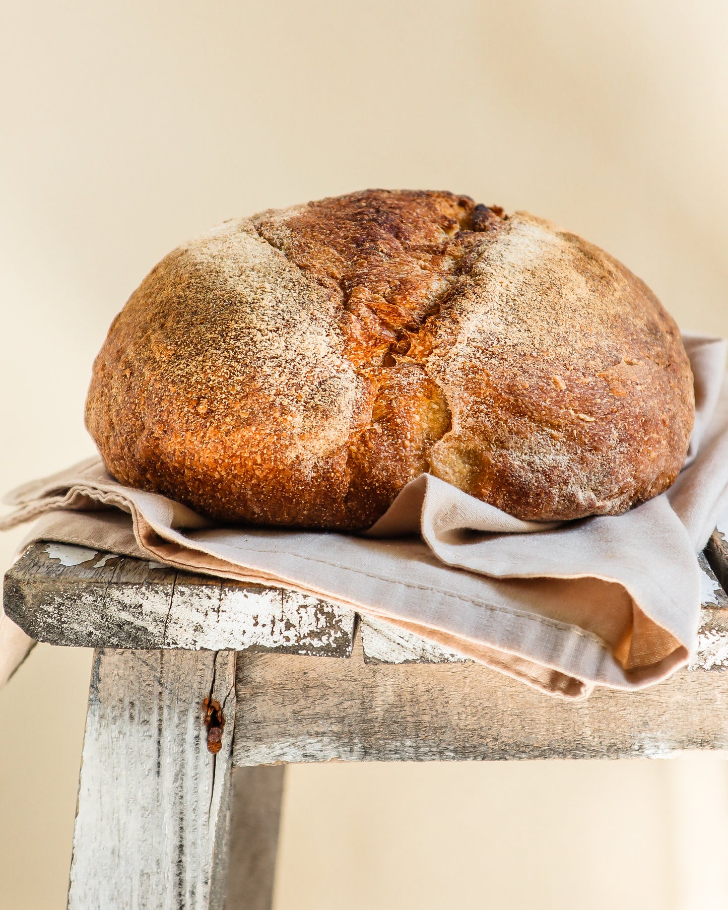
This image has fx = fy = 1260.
The round artisan bread length? Answer in a sentence.
It's about 8.7 inches long.
How far does the round artisan bread lie from the point of view of this shot? Tell me briefly.
18.5 inches from the camera.
